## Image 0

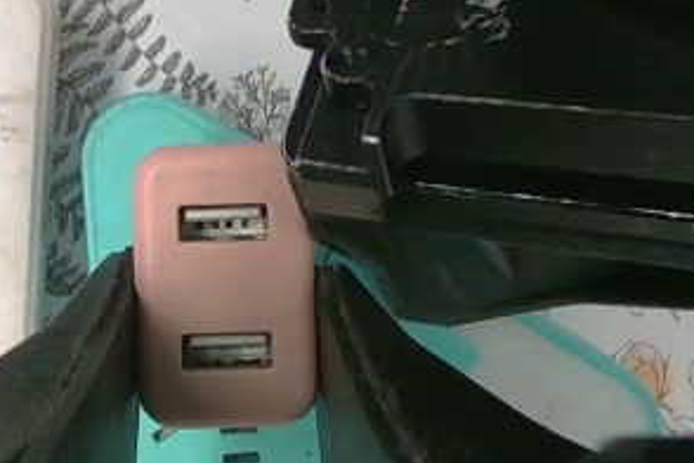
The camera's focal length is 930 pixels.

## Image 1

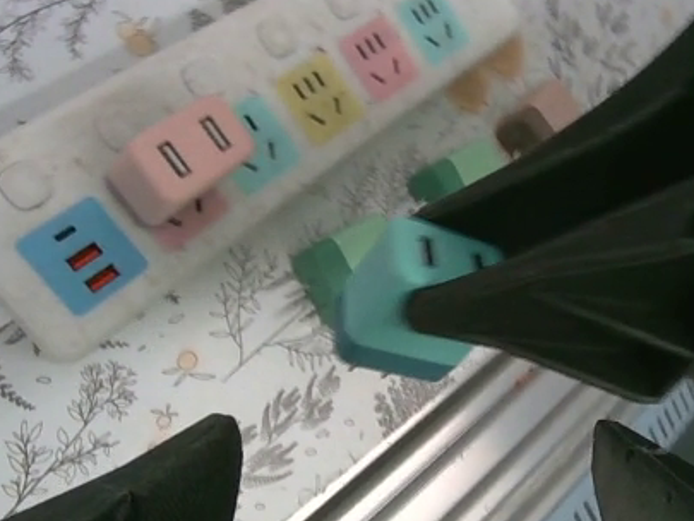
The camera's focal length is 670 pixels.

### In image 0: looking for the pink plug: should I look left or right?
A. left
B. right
A

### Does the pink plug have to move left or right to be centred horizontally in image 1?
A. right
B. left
A

